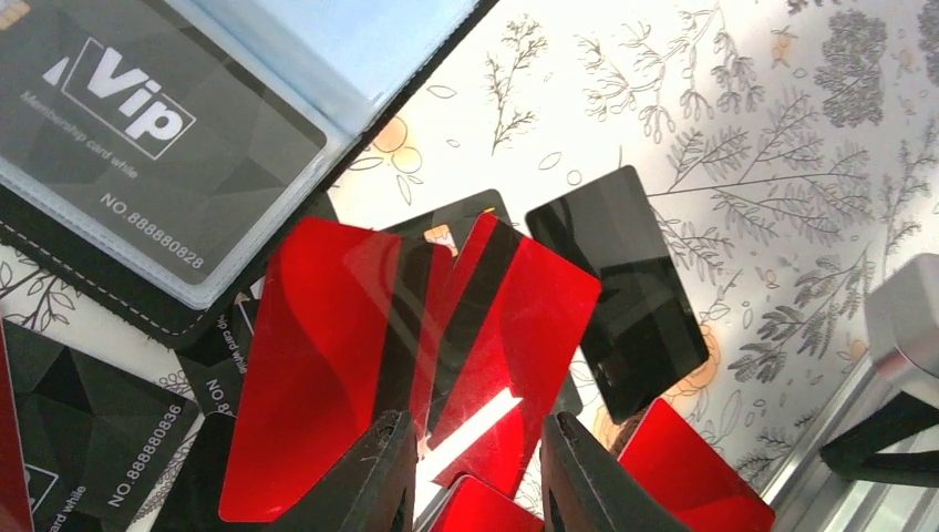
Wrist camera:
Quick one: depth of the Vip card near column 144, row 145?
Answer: 11.9 cm.
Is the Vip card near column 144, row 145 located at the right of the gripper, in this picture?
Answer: No.
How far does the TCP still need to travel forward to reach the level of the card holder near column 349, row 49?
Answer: 7.7 cm.
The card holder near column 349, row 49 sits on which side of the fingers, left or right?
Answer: Left.
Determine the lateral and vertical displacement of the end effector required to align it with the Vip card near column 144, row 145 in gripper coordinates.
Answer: Left 8.5 cm; up 4.8 cm.
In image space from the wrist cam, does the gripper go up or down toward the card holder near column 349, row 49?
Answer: Up.
